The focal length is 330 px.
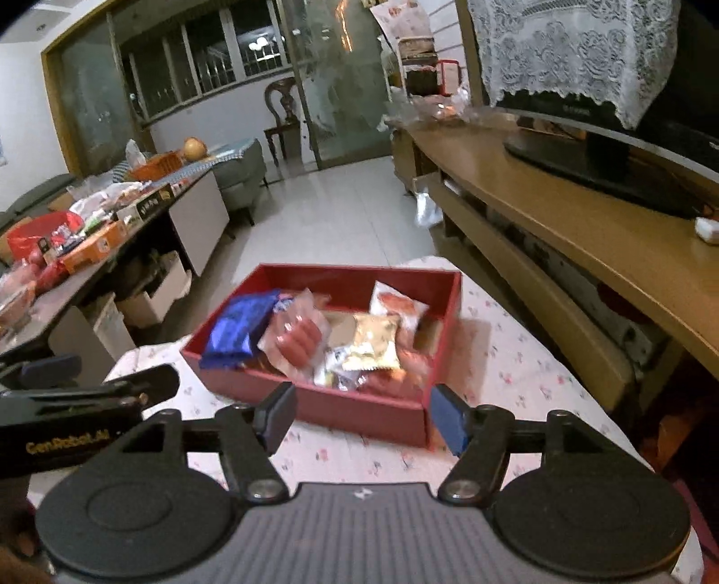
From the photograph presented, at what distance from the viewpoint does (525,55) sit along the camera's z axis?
1.615 ft

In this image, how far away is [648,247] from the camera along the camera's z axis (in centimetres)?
26.2

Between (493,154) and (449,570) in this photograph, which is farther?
(493,154)

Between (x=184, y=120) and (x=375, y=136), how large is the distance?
2398mm

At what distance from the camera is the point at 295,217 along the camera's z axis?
1.681 meters

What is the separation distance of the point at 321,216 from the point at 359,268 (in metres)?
1.270

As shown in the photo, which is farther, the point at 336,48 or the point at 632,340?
the point at 336,48

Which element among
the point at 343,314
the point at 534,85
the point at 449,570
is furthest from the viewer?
the point at 534,85

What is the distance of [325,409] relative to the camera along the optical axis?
296mm

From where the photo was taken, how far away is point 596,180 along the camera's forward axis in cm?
39.1

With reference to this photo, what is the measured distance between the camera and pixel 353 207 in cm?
162.3

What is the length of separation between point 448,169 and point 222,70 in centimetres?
399.5

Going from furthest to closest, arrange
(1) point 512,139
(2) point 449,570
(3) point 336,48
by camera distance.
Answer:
(3) point 336,48, (1) point 512,139, (2) point 449,570

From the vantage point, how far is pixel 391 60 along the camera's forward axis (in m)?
1.419

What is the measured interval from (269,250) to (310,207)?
0.490m

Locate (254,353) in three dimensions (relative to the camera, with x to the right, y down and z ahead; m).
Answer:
(-0.105, 0.040, 0.309)

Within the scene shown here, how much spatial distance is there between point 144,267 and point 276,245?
62.6 cm

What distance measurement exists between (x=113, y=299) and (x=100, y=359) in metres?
0.316

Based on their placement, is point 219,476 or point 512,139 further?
point 512,139

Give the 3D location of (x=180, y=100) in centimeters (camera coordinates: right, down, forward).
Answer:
(-221.6, -256.1, 300.8)

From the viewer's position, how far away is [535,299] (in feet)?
1.300

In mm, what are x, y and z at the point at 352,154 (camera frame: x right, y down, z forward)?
(-92, -1308, 2568)

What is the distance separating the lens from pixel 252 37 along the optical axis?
9.215 feet
